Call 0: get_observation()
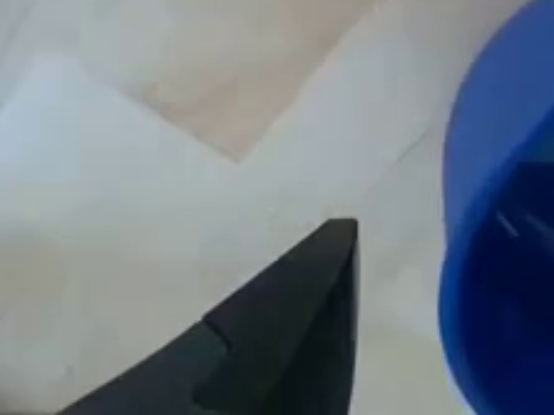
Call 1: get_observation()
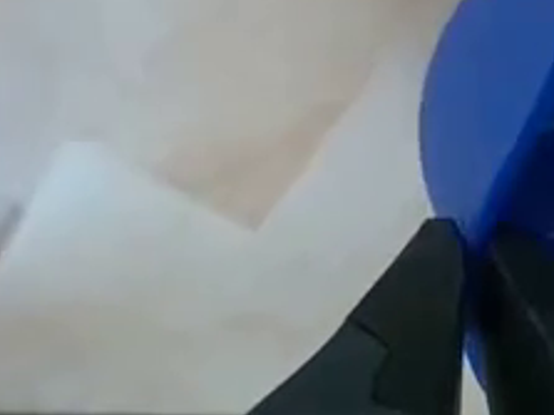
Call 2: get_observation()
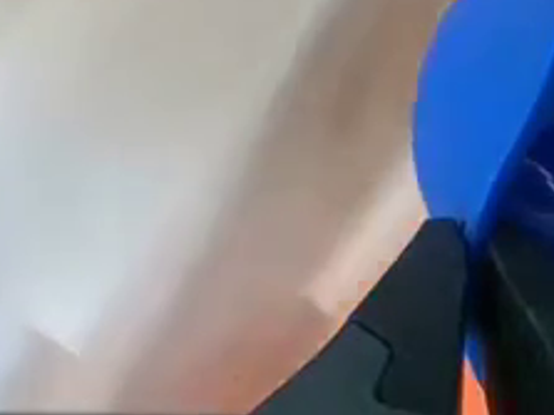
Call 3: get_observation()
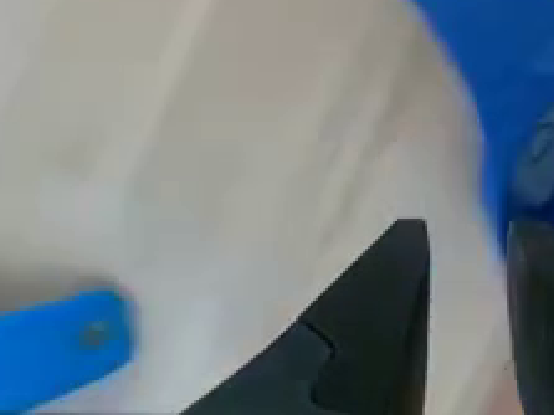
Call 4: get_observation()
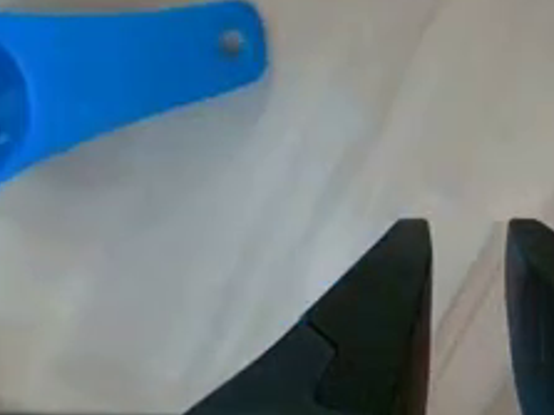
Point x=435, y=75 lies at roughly 26.8 cm from the camera.
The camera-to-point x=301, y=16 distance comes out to 26.9 cm.
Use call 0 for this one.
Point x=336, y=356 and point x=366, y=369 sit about 11.8 cm from each other.
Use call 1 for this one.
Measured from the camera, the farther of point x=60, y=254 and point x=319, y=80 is point x=60, y=254.
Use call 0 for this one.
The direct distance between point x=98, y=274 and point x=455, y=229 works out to 10.6 cm.
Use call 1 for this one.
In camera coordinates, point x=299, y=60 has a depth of 16.1 cm.
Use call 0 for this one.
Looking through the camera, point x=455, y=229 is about 11.0 cm away.
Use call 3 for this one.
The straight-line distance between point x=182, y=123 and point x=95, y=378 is 8.9 cm.
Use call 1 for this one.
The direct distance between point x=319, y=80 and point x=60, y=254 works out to 7.4 cm.
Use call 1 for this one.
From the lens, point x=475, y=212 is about 9.8 cm away.
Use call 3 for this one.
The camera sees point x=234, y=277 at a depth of 28.0 cm.
